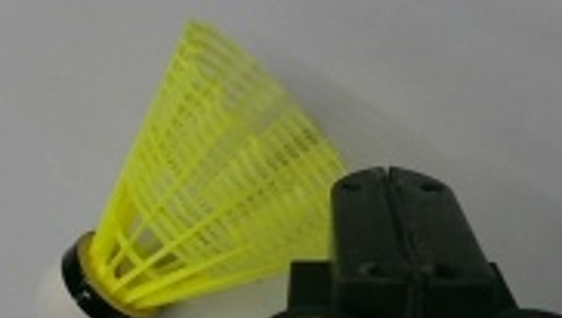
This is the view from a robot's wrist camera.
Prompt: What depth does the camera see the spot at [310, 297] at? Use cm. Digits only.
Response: 8.6

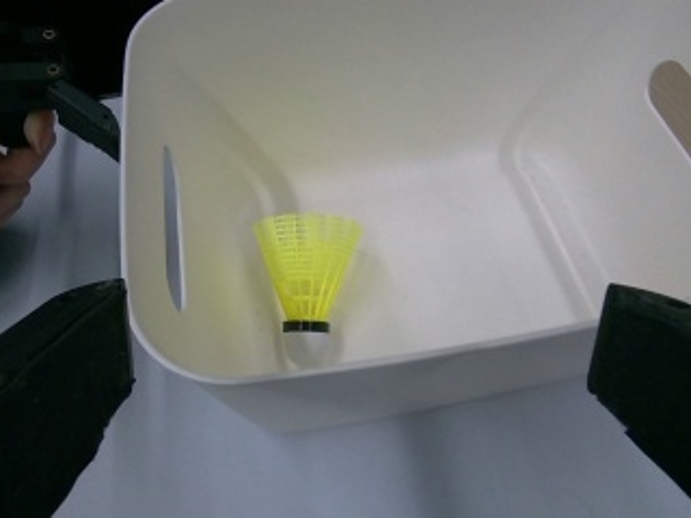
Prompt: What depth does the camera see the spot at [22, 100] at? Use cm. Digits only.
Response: 20.1

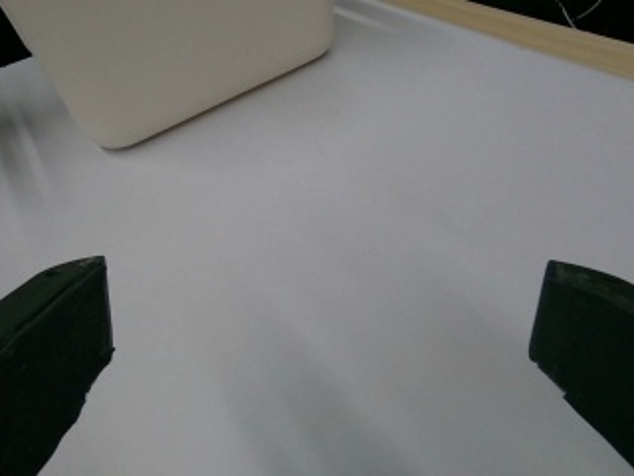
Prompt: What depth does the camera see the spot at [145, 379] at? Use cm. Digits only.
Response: 20.5

